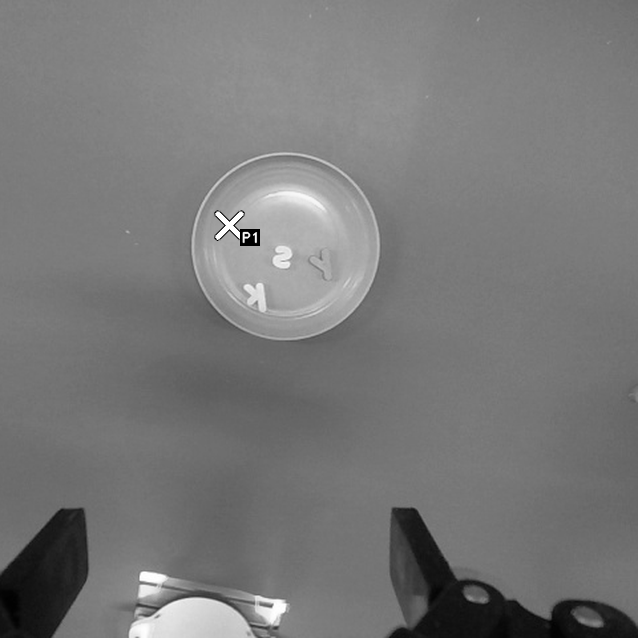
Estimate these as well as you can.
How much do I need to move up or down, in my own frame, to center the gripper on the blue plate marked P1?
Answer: Up 0.134 m.
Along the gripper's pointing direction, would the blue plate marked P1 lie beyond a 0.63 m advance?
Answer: No.
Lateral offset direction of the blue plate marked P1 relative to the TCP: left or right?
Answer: Left.
